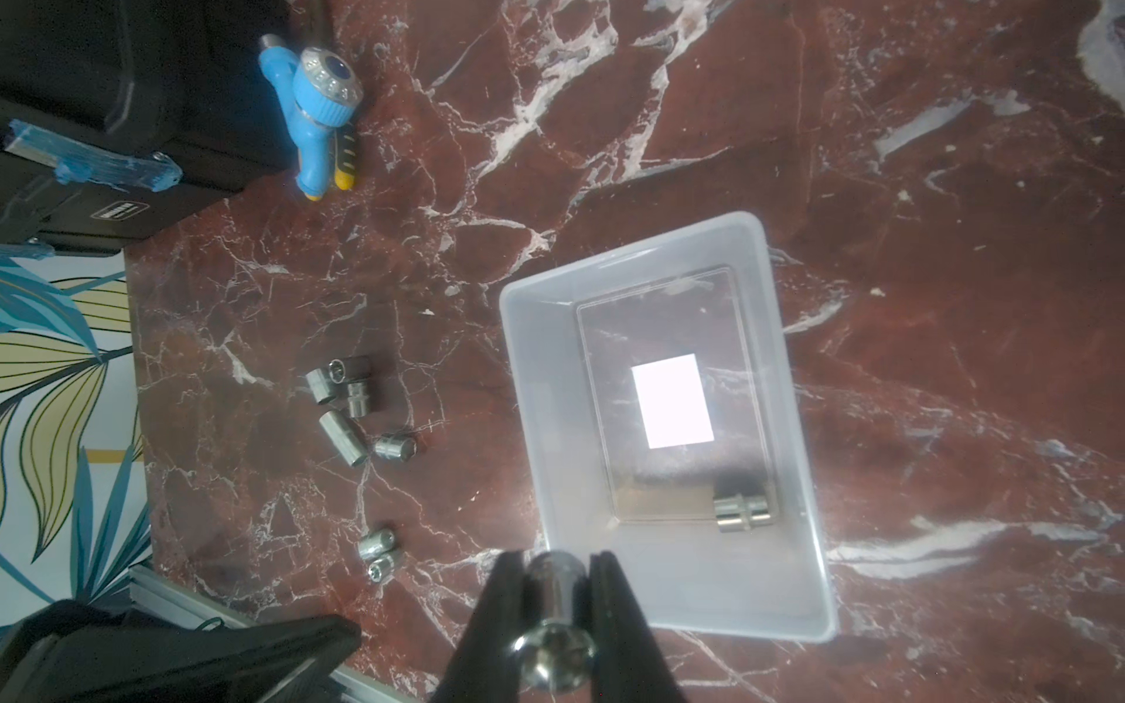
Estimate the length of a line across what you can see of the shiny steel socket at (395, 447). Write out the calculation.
Real size ~ 3.2 cm
Edges: (373, 445), (416, 449)
Size in pixels = sqrt((416 - 373)**2 + (449 - 445)**2) = 43 px
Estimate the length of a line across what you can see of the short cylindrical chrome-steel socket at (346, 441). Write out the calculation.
Real size ~ 4.9 cm
Edges: (326, 412), (361, 462)
Size in pixels = sqrt((361 - 326)**2 + (462 - 412)**2) = 61 px
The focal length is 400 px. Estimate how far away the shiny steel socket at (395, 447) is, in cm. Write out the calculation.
Distance from the camera = focal length * real size / size in pixels = 400 * 3.2 / 43 = 29.8 cm
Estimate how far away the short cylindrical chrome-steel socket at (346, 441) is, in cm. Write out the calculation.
Distance from the camera = focal length * real size / size in pixels = 400 * 4.9 / 61 = 32.1 cm
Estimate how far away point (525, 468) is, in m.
0.268
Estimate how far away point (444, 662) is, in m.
0.311
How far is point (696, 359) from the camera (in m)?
0.216
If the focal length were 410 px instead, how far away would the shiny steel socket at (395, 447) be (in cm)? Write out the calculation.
Distance from the camera = focal length * real size / size in pixels = 410 * 3.2 / 43 = 30.5 cm
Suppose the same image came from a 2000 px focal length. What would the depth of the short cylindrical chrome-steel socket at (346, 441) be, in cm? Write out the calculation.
Distance from the camera = focal length * real size / size in pixels = 2000 * 4.9 / 61 = 160.7 cm
